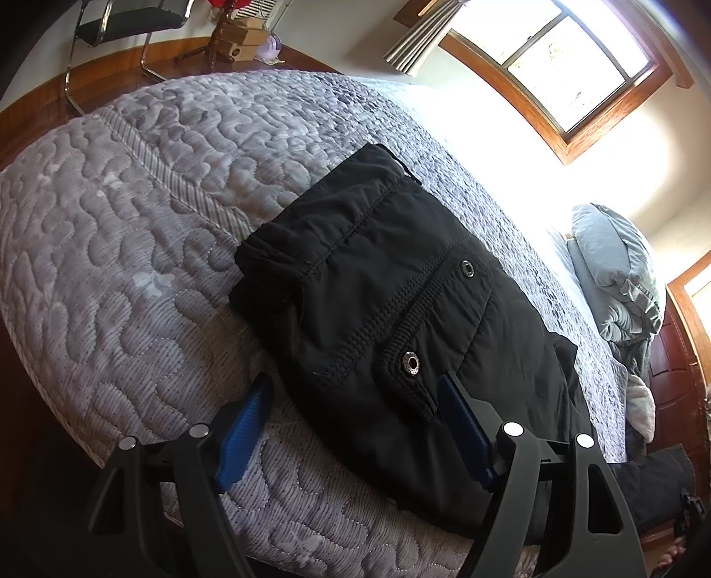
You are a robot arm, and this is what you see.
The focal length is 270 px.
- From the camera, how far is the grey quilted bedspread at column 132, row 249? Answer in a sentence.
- The depth is 10.6 cm.
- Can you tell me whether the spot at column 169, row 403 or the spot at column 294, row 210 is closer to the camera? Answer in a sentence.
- The spot at column 169, row 403 is nearer.
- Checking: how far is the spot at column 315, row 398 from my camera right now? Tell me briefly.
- 10.4 cm from the camera.
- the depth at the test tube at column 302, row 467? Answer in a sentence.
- The camera can't see the test tube from here.
